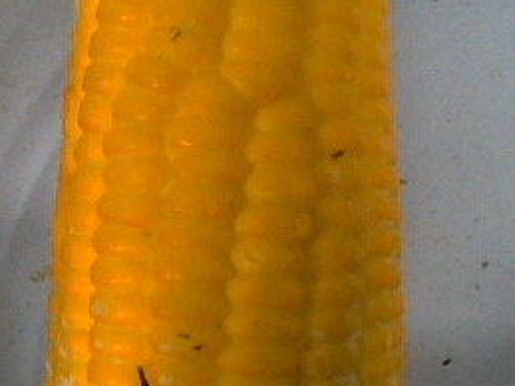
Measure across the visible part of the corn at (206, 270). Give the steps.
Actual span ~ 4.1 cm
Edge pixels: (52, 268), (398, 273)
Apparent span = sqrt((398 - 52)**2 + (273 - 268)**2) = 346 px
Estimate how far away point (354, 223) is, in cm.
8.8
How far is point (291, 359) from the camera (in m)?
0.085
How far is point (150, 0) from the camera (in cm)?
9.0
